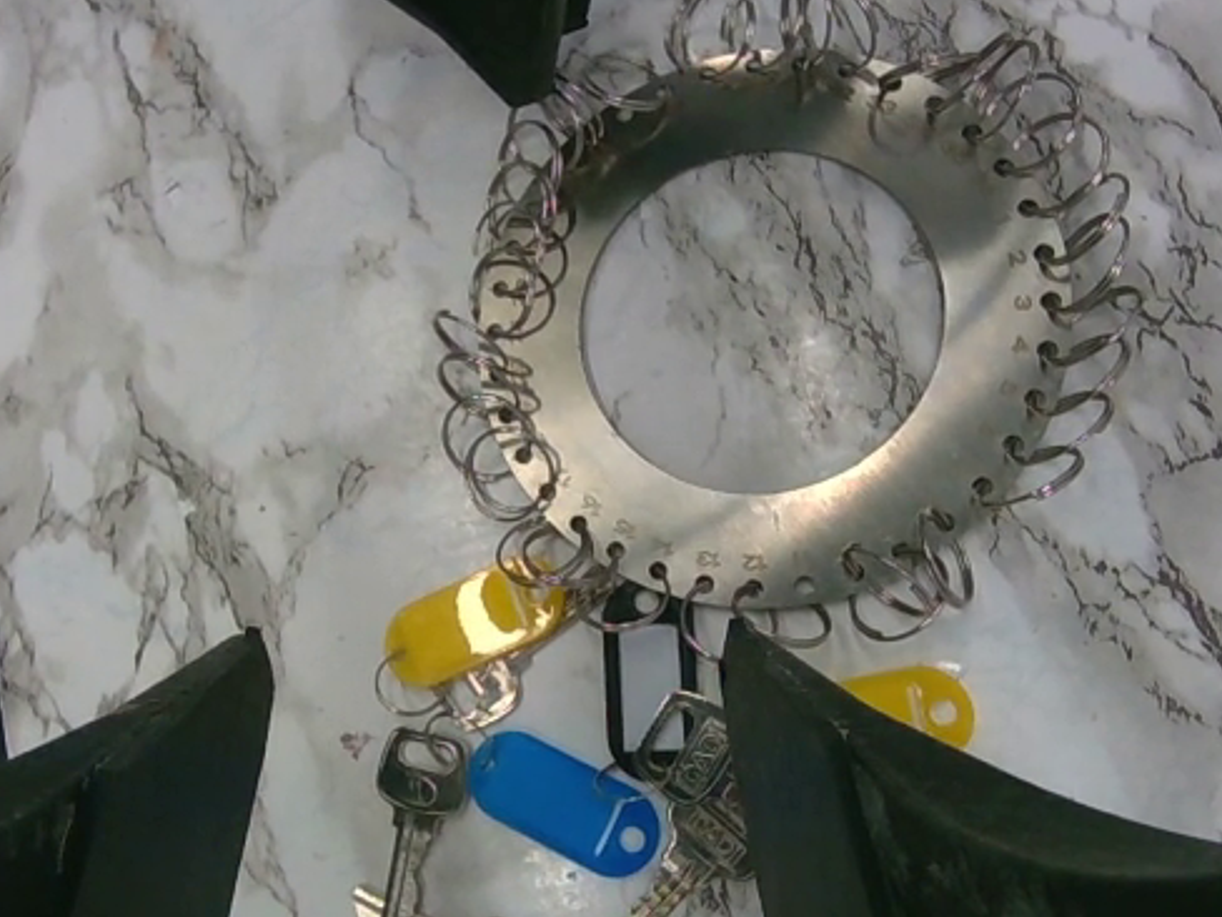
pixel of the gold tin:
No gold tin in this image
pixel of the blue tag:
column 564, row 803
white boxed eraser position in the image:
Not in this picture
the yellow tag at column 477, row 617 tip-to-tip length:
5 centimetres
